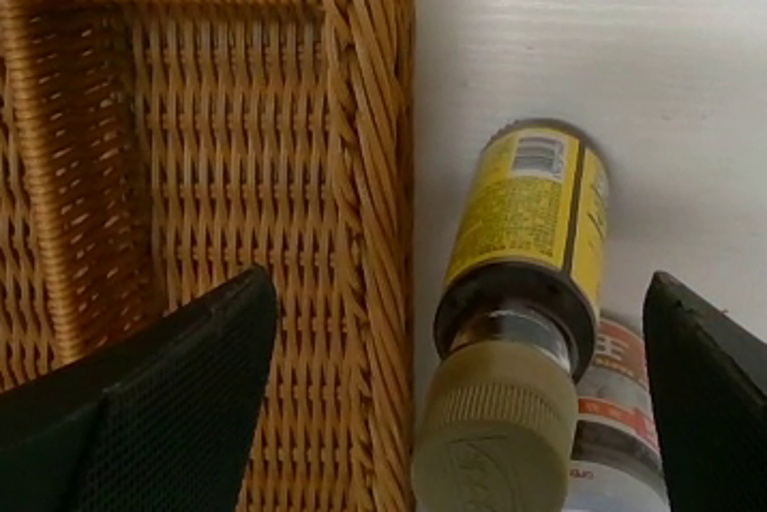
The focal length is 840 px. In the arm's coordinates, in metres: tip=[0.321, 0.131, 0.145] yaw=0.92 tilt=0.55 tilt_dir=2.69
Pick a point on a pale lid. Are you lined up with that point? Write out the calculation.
Pale lid: pixel (495, 438)
Spot straight below the gripper: (525, 103)
Error right in the picture ≈ 0.009 m (measured in the arm's xy plane; from this camera angle, the point appears left of the landing spot)
Error up in the picture ≈ -0.020 m
Picture right, in the arm's axes = (cos(yaw), sin(yaw)) = (cos(0.92), sin(0.92)) = (0.606, 0.796)
Picture up, in the arm's axes = (-sin(yaw), cos(yaw)) = (-0.796, 0.606)
Move = error right × picture right + error up × picture up = 0.009 × (0.606, 0.796) + (-0.020) × (-0.796, 0.606) = (0.021, -0.005) m
New position = tip + move = (0.321, 0.131) + (0.021, -0.005) = (0.342, 0.126) m
Length of the move = √(0.021² + (-0.005)²) = 0.022 m
Lined up (within 0.02 m)? 0.022 ≥ 0.02, so no
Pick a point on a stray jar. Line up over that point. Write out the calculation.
Stray jar: pixel (519, 303)
Spot straight below the gripper: (525, 103)
Error right in the picture ≈ 0.009 m
Error up in the picture ≈ -0.015 m
Picture right, in the arm's axes = (cos(yaw), sin(yaw)) = (cos(0.92), sin(0.92)) = (0.606, 0.796)
Picture up, in the arm's axes = (-sin(yaw), cos(yaw)) = (-0.796, 0.606)
Move = error right × picture right + error up × picture up = 0.009 × (0.606, 0.796) + (-0.015) × (-0.796, 0.606) = (0.017, -0.002) m
New position = tip + move = (0.321, 0.131) + (0.017, -0.002) = (0.338, 0.129) m
Length of the move = √(0.017² + (-0.002)²) = 0.017 m
Lined up before the move (within 0.02 m)? 0.017 < 0.02, so yes
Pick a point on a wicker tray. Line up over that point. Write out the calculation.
Wicker tray: pixel (86, 110)
Spot straight below the gripper: (525, 103)
Error right in the picture ≈ -0.132 m
Error up in the picture ≈ 0.001 m
Picture right, in the arm's axes = (cos(yaw), sin(yaw)) = (cos(0.92), sin(0.92)) = (0.606, 0.796)
Picture up, in the arm's axes = (-sin(yaw), cos(yaw)) = (-0.796, 0.606)
Move = error right × picture right + error up × picture up = -0.132 × (0.606, 0.796) + 0.001 × (-0.796, 0.606) = (-0.081, -0.104) m
New position = tip + move = (0.321, 0.131) + (-0.081, -0.104) = (0.240, 0.027) m
Length of the move = √((-0.081)² + (-0.104)²) = 0.132 m
Lined up before the move (within 0.02 m)? 0.132 ≥ 0.02, so no
